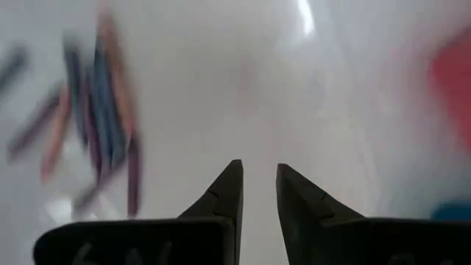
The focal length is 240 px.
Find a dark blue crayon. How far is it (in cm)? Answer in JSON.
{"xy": [71, 50], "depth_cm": 18.6}
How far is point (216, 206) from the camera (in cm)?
6.5
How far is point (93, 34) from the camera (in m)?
0.178
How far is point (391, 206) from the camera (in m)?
0.213
